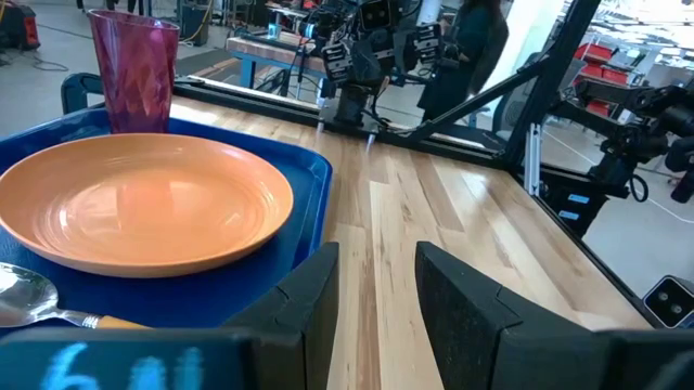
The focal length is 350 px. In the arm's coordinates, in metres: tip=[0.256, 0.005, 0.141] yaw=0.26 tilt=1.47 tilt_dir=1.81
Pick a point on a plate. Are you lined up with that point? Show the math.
Plate: pixel (141, 211)
Going straight down, the gripper lands: below the image
Error right in the image ≈ -0.189 m
Error up in the image ≈ 0.209 m
Image right, in the arm's axes = (cos(yaw), sin(yaw)) = (cos(0.26), sin(0.26)) = (0.966, 0.257)
Image up, in the arm's axes = (-sin(yaw), cos(yaw)) = (-0.257, 0.966)
Move = error right × image right + error up × image up = -0.189 × (0.966, 0.257) + 0.209 × (-0.257, 0.966) = (-0.236, 0.153) m
New position = tip + move = (0.256, 0.005) + (-0.236, 0.153) = (0.020, 0.158) m
Distance to move = √((-0.236)² + 0.153²) = 0.281 m
Lined up (within 0.02 m)? 0.281 ≥ 0.02, so no
